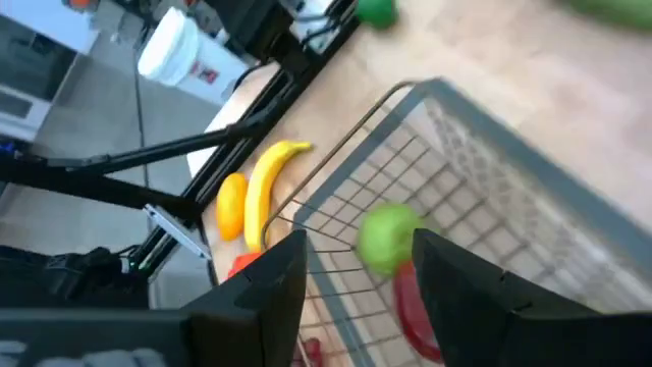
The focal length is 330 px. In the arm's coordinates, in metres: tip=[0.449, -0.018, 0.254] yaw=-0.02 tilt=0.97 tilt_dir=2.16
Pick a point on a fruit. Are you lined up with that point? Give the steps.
Fruit: pixel (286, 148)
Spot straight below the gripper: (525, 289)
Error right in the picture: about -0.284 m
Error up in the picture: about 0.225 m
Picture right, in the arm's axes = (cos(yaw), sin(yaw)) = (cos(-0.02), sin(-0.02)) = (1.000, -0.020)
Picture up, in the arm's axes = (-sin(yaw), cos(yaw)) = (0.020, 1.000)
Move = error right * picture right + error up * picture up = -0.284 * (1.000, -0.020) + 0.225 * (0.020, 1.000) = (-0.279, 0.231) m
Goal = tip + move = (0.449, -0.018) + (-0.279, 0.231) = (0.170, 0.213) m
Distance to move = sqrt((-0.279)^2 + 0.231^2) = 0.362 m
Lined up (within 0.02 m)? 0.362 >= 0.02, so no
